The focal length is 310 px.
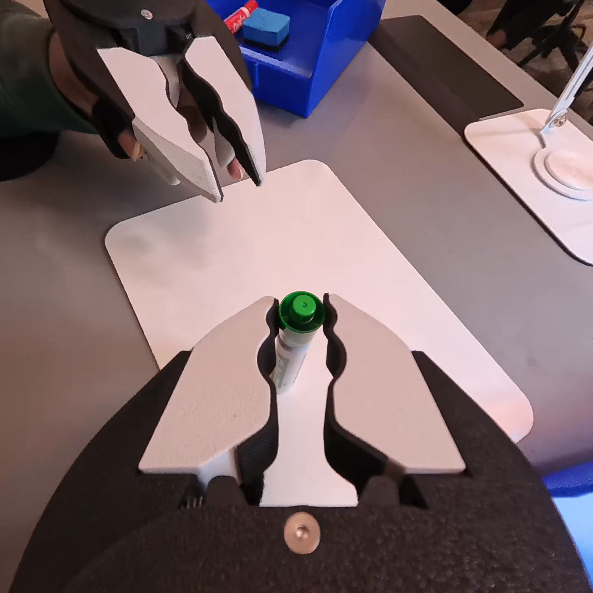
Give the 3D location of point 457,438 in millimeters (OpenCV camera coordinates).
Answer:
(36, 32, 66)

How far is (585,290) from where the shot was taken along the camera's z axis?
28.8 centimetres

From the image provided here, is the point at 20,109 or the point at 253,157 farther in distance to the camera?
the point at 20,109

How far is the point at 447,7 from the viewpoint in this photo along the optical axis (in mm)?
2050

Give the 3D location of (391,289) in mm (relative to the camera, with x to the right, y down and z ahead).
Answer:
(84, -4, 269)

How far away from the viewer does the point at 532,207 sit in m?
0.331

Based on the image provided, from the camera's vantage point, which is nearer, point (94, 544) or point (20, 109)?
point (94, 544)

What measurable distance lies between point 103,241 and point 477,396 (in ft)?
1.094

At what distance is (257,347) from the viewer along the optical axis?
9.5 centimetres

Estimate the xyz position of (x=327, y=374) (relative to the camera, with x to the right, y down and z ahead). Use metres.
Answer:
(0.024, 0.060, 0.227)

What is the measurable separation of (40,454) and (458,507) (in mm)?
243

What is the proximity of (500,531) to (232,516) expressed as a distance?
0.046m

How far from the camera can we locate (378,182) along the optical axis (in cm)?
33.6

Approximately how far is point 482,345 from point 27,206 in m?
0.414

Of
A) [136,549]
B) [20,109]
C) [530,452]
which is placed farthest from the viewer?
[20,109]

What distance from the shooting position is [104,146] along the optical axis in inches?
12.91

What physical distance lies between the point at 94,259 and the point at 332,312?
0.237m

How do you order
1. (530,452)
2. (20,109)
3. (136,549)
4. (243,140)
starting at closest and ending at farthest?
1. (136,549)
2. (243,140)
3. (530,452)
4. (20,109)

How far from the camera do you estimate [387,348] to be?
0.094 meters

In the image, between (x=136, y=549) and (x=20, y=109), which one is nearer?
(x=136, y=549)

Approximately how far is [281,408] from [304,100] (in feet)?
1.068

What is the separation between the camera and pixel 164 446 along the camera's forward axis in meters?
0.065

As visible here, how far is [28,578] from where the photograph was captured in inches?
1.79
